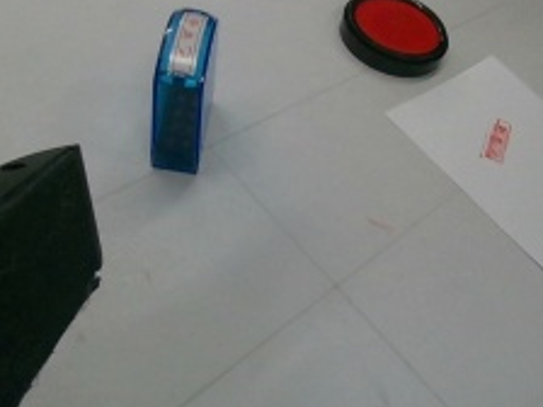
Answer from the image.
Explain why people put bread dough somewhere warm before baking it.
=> Warmth helps the yeast work faster so the dough rises.
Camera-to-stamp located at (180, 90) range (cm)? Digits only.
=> 21.2
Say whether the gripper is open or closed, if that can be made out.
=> Can't tell, only one part is visible
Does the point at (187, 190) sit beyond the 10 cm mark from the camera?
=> yes
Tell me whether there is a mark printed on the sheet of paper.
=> Yes, there is a small red mark printed on the paper.
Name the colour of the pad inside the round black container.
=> Red
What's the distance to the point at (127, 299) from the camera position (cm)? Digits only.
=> 20.7
